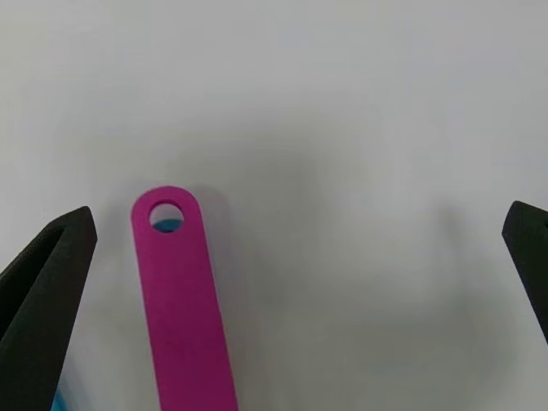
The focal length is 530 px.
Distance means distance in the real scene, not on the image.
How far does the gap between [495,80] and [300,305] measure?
11.0 centimetres

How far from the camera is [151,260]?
0.478ft

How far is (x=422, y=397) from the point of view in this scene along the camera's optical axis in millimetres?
155

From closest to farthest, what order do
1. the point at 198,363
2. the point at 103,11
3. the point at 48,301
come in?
the point at 48,301 → the point at 198,363 → the point at 103,11

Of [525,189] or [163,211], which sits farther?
[525,189]

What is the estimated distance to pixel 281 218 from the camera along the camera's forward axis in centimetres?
16.7

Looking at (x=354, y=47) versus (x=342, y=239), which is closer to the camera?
(x=342, y=239)

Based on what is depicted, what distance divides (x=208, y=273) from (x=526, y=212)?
8.1cm

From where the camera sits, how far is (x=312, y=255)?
0.165 meters

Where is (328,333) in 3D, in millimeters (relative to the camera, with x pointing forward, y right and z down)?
(158, 16, 39)

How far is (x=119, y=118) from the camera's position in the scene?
170mm

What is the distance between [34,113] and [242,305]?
0.089 meters

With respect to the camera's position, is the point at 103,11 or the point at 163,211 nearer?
the point at 163,211

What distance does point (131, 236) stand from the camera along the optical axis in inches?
6.24

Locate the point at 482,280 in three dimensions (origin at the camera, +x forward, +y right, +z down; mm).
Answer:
(170, 67, 24)

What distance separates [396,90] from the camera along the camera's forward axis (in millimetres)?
189

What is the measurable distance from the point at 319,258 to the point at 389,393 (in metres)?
0.045

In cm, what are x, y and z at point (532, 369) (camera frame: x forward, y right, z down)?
(16.3, 8.0, 5.1)

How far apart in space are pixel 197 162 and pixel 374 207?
0.059 m

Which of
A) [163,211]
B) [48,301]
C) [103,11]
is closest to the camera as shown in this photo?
[48,301]

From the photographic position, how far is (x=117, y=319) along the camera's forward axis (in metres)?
0.150

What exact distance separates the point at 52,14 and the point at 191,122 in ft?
0.195

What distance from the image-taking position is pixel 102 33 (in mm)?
179
